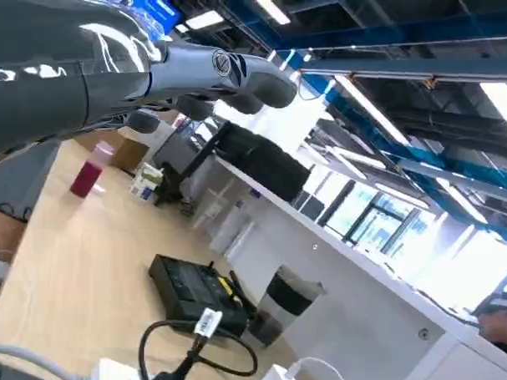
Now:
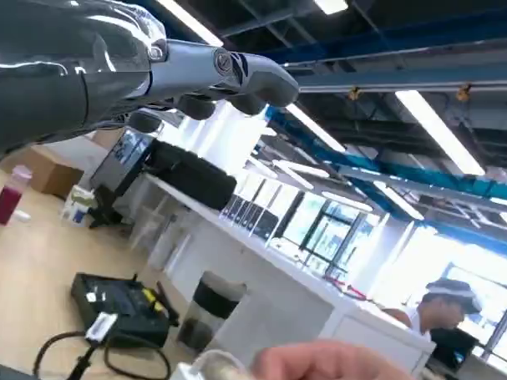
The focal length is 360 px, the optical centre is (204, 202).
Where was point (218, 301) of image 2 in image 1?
[293, 298]
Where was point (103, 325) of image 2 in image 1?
[211, 322]
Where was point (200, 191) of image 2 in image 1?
[272, 180]
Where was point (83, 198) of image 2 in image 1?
[153, 175]
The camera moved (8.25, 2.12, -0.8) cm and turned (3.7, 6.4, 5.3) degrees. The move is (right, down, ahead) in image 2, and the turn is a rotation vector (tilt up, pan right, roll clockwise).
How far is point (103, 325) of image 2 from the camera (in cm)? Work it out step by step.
Same point in image 1: (211, 322)
Lens distortion: small
Corrected for the turn = (211, 322) rotated by (-3.7, -6.4, -5.3) degrees = (183, 349)
Disparity in x = 183 - 103 = 80 px
Pixels from centre = 183 - 204 = -21 px
Depth = (focal length · move right - pixels from centre · move ahead) / disparity = (360 · 8.25 - (-21) · (-0.8)) / 80 = (2970 - 16.8) / 80 = 2953.2 / 80 = 36.9 cm
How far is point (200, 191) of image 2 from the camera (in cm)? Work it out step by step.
Same point in image 1: (272, 180)
Lens distortion: small
Corrected for the turn = (272, 180) rotated by (-3.7, -6.4, -5.3) degrees = (230, 199)
Disparity in x = 230 - 200 = 30 px
Pixels from centre = 230 - 204 = 26 px
Depth = (focal length · move right - pixels from centre · move ahead) / disparity = (360 · 8.25 - 26 · (-0.8)) / 30 = (2970 - (-20.8)) / 30 = 2990.8 / 30 = 99.7 cm
